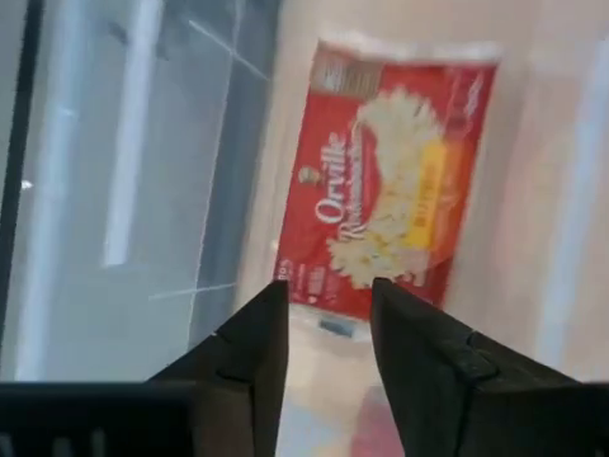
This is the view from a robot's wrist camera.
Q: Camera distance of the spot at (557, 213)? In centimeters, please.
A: 23.6 centimeters.
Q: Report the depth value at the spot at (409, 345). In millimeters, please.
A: 79 millimeters.
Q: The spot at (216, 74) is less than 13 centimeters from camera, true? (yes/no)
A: No.
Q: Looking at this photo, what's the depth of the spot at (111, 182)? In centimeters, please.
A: 31.5 centimeters.
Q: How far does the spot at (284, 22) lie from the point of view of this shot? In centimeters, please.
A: 27.0 centimeters.
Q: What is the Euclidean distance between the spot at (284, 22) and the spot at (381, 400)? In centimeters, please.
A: 25.0 centimeters.
